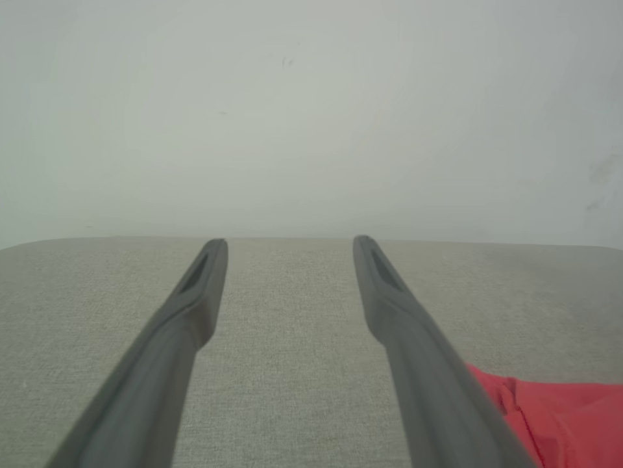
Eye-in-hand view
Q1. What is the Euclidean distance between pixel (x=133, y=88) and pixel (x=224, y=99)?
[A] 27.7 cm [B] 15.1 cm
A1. B

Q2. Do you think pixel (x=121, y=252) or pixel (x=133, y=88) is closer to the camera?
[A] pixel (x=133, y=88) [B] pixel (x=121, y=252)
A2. B

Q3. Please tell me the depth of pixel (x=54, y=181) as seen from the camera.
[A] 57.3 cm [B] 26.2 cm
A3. A

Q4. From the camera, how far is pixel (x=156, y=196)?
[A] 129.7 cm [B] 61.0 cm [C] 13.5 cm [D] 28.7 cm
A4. B

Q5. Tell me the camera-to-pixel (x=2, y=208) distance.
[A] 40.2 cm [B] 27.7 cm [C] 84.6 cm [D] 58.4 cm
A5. D

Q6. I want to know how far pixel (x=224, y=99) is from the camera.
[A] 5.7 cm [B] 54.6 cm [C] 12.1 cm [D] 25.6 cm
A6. B

